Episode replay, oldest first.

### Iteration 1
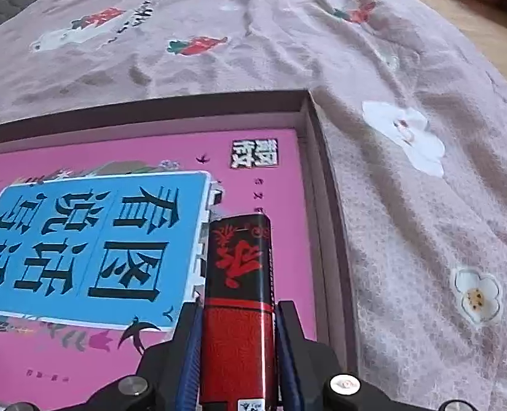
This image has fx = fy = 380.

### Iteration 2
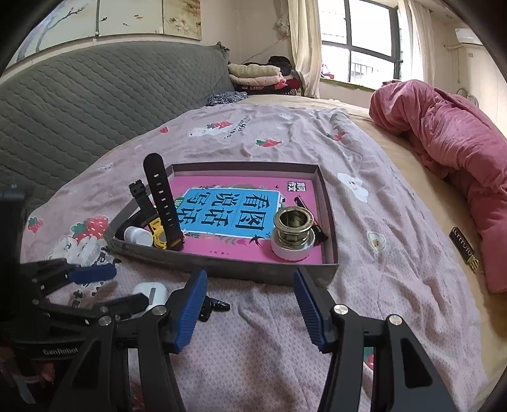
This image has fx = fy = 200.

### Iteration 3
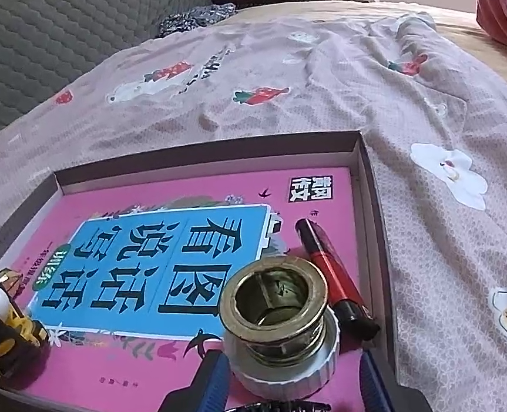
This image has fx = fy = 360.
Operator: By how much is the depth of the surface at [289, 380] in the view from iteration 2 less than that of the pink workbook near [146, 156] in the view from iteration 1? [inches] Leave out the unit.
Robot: 5.6
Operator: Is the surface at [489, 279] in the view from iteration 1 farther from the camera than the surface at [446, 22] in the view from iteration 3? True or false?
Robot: False
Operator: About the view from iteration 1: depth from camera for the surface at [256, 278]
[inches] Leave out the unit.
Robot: 4.7
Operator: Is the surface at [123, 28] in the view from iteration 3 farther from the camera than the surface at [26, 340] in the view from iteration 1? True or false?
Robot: True
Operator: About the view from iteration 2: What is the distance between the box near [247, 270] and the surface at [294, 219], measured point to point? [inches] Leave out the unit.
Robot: 3.1
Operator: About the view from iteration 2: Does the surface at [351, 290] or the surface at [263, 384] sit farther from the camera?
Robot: surface at [351, 290]
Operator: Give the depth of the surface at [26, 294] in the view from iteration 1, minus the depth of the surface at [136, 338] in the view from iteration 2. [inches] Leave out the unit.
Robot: 4.6
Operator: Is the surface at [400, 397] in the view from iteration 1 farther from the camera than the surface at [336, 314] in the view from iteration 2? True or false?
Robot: True
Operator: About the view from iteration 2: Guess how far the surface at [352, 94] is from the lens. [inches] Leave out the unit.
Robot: 80.8
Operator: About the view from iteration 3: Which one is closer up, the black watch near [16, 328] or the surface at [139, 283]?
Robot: black watch near [16, 328]
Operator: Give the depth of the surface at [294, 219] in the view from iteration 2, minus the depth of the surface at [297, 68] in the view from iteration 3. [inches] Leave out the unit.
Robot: -12.1
